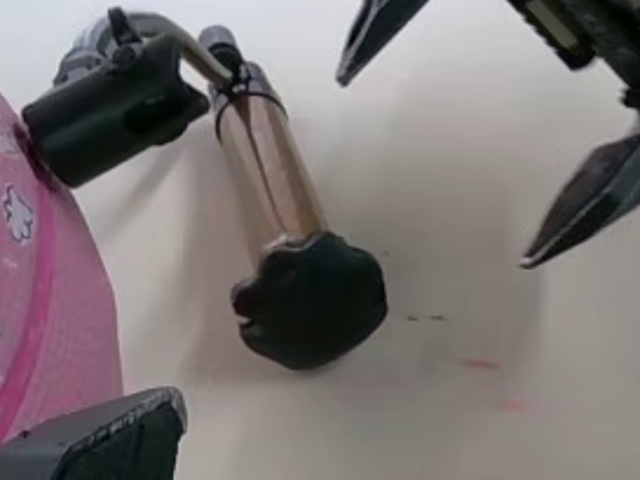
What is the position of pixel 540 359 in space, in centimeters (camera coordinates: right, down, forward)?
(6.7, 3.6, 27.5)

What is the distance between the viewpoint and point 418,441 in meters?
0.252

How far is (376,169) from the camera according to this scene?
0.377 m

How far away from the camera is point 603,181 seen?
0.268 metres

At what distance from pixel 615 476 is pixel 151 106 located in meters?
0.164

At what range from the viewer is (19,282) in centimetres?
16.5

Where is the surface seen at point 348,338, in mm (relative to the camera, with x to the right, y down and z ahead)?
(9, 30, 274)

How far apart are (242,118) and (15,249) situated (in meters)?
0.189

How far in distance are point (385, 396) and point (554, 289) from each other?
0.074 meters

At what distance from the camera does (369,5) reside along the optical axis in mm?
274

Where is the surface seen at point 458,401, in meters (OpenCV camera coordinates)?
(0.040, 0.047, 0.263)

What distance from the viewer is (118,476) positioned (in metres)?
0.083

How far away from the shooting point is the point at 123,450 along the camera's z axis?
85mm

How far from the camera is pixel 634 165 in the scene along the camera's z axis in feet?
0.871

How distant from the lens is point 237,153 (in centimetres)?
33.3
